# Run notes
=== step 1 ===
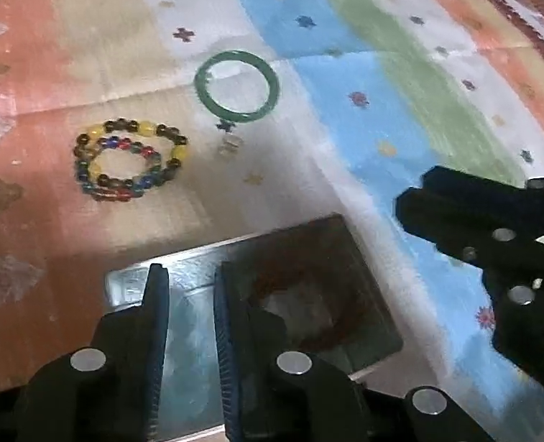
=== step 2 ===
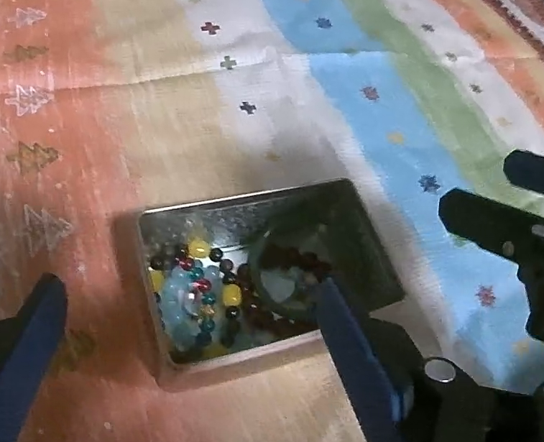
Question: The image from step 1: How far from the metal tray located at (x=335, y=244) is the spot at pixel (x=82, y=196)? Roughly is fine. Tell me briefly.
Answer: Around 18 cm.

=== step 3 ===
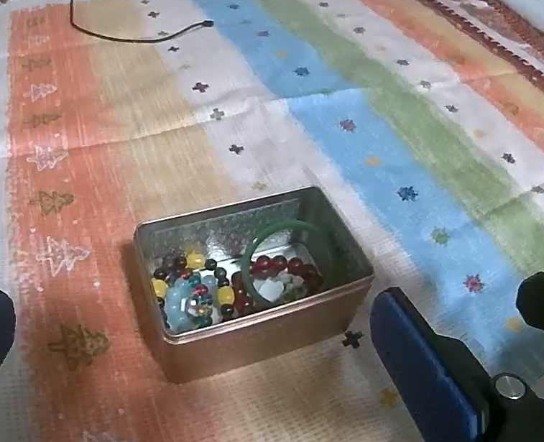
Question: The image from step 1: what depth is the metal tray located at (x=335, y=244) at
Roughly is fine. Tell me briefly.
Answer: 25 cm.

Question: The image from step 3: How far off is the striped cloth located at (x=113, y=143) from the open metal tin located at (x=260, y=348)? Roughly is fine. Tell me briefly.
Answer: ~27 cm

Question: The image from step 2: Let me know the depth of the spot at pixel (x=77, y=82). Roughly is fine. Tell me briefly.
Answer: Close to 35 cm.

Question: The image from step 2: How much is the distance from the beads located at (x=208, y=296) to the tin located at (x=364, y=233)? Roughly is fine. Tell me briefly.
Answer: Roughly 11 cm.

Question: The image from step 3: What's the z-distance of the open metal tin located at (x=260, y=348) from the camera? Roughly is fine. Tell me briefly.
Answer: 29 cm from the camera.

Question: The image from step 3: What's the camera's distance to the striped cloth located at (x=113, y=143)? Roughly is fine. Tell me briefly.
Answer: It's about 43 cm away.

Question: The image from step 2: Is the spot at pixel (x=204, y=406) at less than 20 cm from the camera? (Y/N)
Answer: N

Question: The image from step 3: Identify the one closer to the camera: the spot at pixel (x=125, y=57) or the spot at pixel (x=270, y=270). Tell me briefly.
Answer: The nearer one is the spot at pixel (x=270, y=270).

